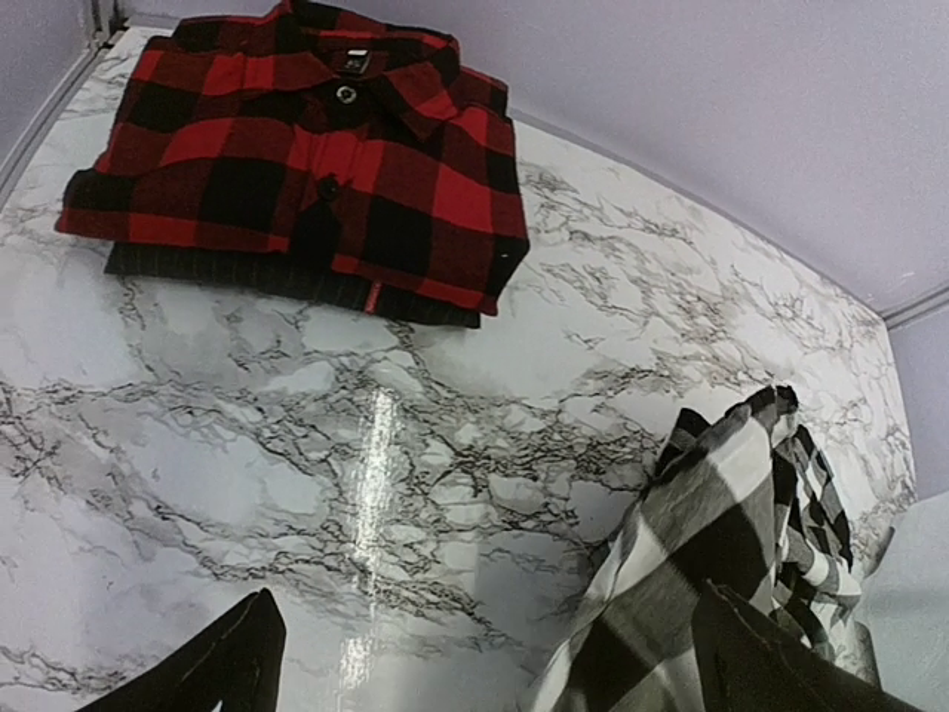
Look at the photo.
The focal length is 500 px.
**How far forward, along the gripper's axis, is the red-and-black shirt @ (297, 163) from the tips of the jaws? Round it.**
7 in

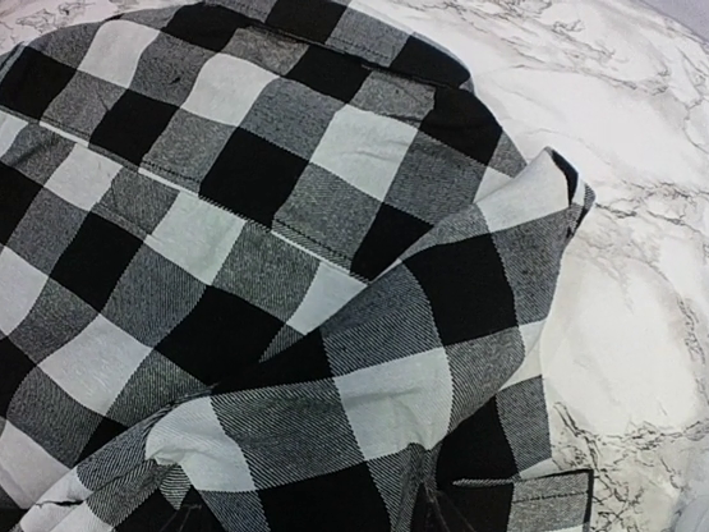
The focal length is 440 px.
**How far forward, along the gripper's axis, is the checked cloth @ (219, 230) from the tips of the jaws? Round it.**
5 in

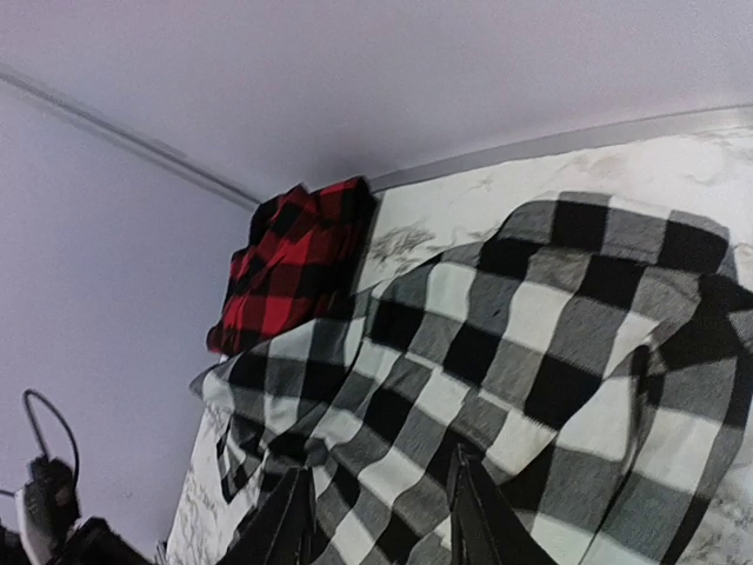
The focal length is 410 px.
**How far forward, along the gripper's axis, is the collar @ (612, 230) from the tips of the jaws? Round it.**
5 in

